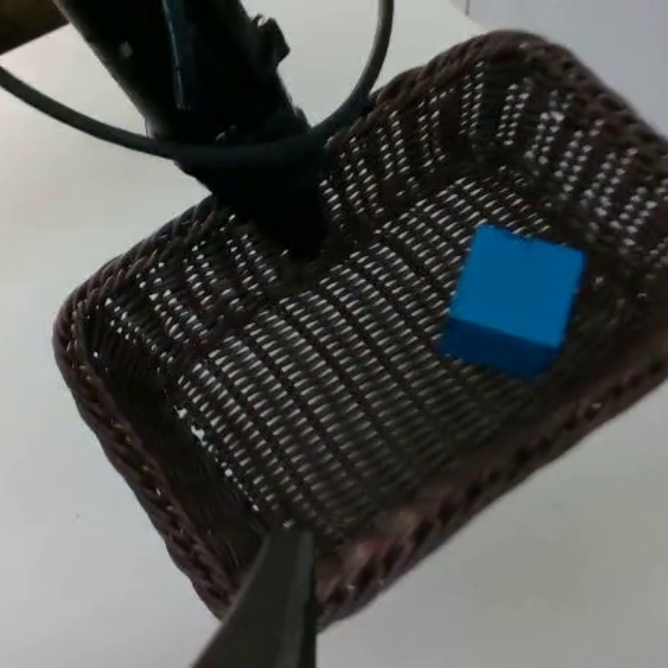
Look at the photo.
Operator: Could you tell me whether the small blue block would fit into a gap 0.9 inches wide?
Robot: no
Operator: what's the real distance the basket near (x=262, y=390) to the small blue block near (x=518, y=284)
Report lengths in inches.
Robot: 6.8
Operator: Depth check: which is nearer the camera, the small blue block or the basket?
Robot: small blue block
